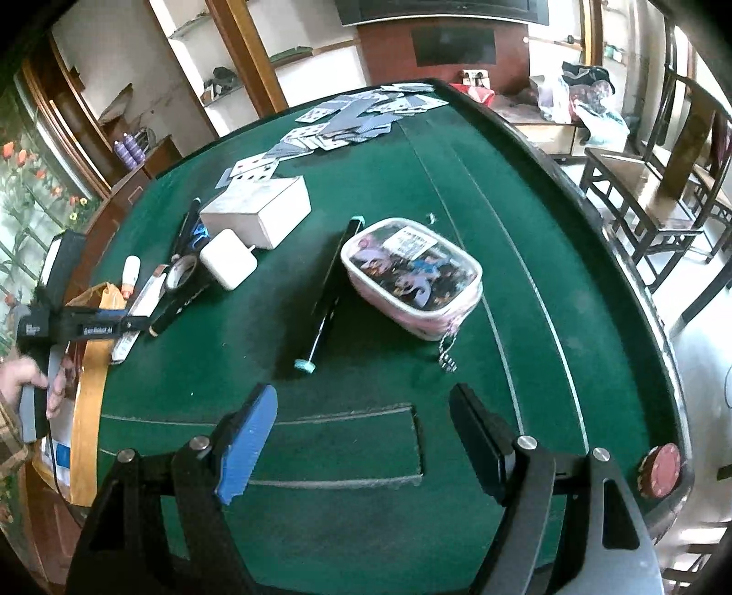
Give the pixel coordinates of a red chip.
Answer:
(663,471)

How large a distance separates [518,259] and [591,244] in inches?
3.38

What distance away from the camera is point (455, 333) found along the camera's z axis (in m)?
0.185

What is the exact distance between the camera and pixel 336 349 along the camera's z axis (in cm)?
20.6

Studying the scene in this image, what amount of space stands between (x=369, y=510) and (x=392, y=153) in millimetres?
379

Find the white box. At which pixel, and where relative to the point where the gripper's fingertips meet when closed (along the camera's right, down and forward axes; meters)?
[260,211], offset (-0.097, -0.129, 0.111)

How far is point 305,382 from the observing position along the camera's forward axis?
0.648 ft

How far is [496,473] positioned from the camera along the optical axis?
63mm

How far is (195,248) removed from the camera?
0.322 metres

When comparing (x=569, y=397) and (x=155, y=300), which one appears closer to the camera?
(x=569, y=397)

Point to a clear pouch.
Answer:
[411, 274]

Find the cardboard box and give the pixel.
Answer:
[92, 366]

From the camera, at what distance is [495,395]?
162 millimetres

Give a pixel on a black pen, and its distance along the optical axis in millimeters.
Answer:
(330,284), 222 millimeters

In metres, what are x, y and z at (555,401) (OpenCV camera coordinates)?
(0.127, 0.060, 0.148)

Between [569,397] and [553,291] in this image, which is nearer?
[569,397]

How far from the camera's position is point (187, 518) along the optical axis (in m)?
0.041

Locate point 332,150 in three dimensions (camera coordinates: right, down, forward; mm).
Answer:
(-45, -234, 367)

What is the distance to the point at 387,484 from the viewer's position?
15.1 centimetres

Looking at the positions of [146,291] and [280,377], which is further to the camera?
[146,291]

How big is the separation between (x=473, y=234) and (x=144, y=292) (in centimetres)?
38.0

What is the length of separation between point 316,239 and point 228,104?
60.30 inches
